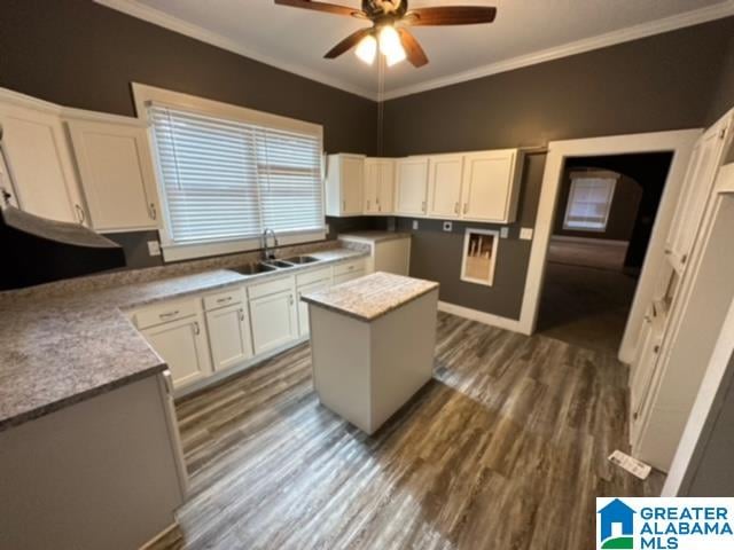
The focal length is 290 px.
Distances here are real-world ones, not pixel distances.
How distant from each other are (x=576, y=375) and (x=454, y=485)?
5.90 ft

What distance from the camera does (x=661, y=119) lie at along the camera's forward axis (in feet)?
7.89

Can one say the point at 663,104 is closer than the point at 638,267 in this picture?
Yes

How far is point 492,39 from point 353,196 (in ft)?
6.74

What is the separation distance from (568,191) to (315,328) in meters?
11.2

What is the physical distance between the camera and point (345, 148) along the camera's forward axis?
3859 mm

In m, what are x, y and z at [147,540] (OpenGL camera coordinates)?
(-1.03, -1.24, -1.34)

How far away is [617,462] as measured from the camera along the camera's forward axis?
1790 mm

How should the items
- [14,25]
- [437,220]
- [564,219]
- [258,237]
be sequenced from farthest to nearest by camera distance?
[564,219] > [437,220] > [258,237] > [14,25]

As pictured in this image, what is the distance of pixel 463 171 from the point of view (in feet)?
10.7

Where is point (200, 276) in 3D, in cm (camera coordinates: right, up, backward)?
(-148, -2, -254)

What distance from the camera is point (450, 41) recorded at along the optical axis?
260cm

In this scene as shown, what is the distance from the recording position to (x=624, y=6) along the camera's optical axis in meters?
2.09

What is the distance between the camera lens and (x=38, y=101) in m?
1.55

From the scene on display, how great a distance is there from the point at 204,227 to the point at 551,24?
136 inches

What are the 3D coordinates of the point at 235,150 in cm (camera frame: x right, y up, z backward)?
(-128, 122, -280)

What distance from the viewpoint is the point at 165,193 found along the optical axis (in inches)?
96.6

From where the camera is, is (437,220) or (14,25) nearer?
(14,25)

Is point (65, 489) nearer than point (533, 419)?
Yes

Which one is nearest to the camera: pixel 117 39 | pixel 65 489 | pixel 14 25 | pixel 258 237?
pixel 65 489

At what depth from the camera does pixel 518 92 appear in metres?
3.05

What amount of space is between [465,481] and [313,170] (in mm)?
3337

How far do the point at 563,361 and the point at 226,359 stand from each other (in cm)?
324
